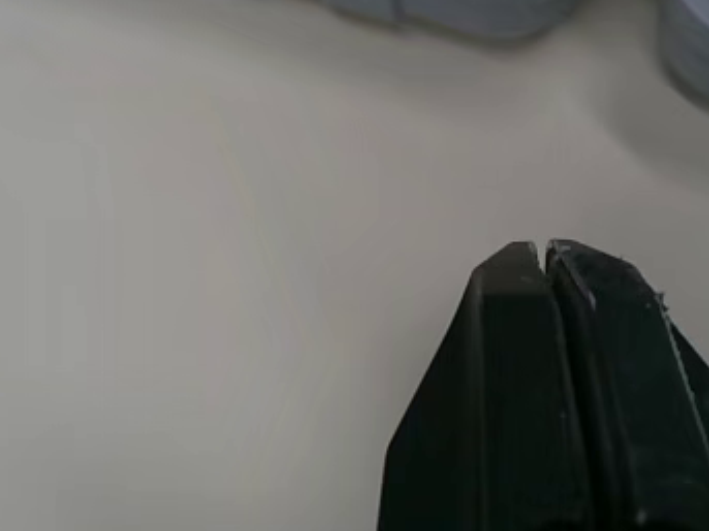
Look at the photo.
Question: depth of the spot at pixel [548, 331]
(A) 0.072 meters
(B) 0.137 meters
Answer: (A)

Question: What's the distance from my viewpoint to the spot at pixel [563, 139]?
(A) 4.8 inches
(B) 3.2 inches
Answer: (A)

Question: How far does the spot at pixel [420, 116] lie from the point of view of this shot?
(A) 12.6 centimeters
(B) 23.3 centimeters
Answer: (A)

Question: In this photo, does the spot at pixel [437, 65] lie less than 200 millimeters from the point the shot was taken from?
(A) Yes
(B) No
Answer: (A)

